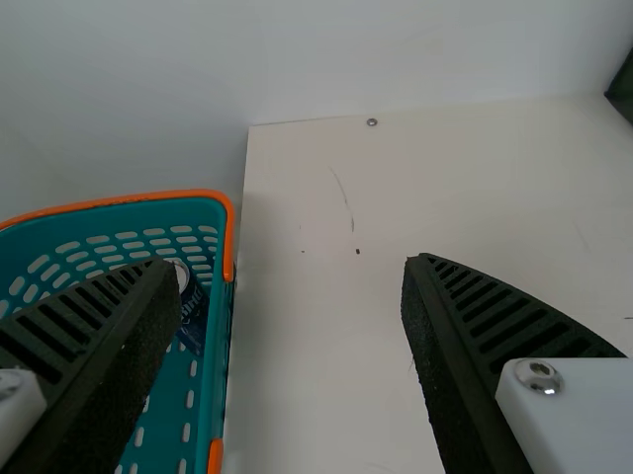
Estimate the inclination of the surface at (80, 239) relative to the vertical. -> 7 degrees
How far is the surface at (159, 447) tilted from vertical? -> 89 degrees
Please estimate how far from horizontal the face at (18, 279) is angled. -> 82 degrees
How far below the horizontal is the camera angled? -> 55 degrees
